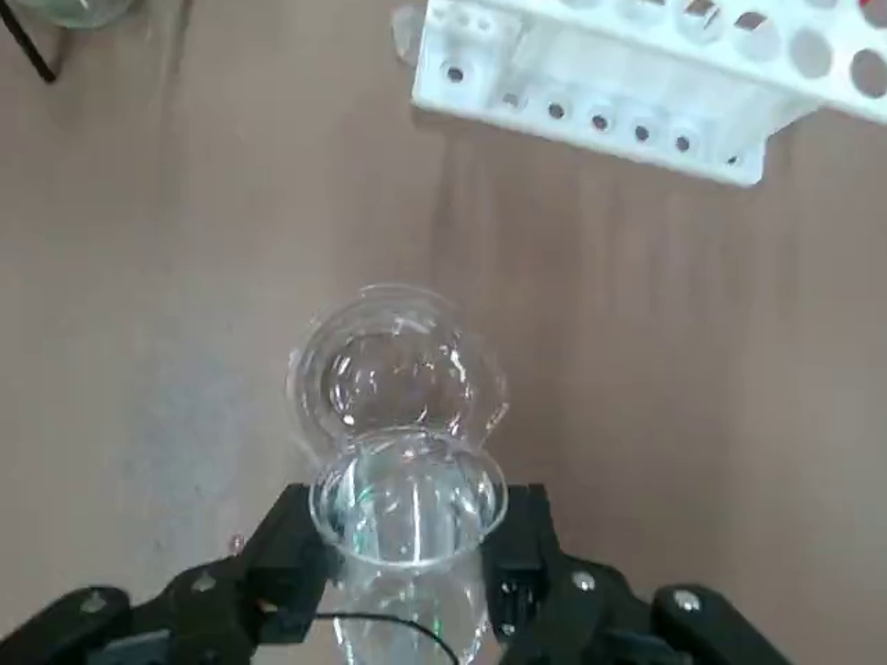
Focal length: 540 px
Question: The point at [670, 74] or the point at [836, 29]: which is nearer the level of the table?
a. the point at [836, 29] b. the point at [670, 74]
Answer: b.

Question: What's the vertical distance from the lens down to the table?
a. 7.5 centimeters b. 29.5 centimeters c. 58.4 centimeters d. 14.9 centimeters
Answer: b.

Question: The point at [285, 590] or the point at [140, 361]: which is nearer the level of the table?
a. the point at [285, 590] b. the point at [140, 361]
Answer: b.

